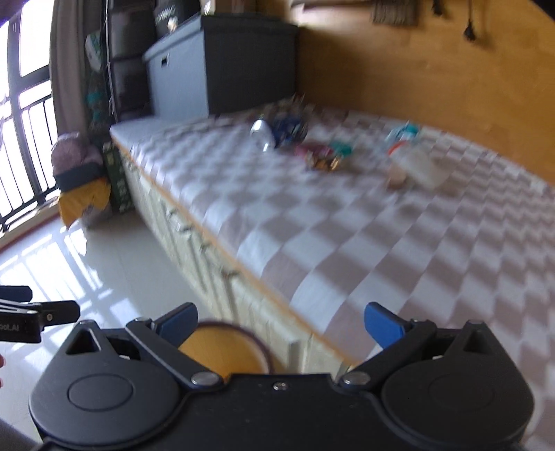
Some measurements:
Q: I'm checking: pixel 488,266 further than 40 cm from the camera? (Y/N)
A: N
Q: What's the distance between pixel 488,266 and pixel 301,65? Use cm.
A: Approximately 87.4 cm
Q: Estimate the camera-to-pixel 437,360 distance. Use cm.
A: Approximately 5.6 cm
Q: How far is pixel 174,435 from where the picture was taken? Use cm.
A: Approximately 3.6 cm
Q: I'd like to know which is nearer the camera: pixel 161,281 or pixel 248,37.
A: Pixel 248,37
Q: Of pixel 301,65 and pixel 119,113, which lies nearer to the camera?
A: Pixel 301,65
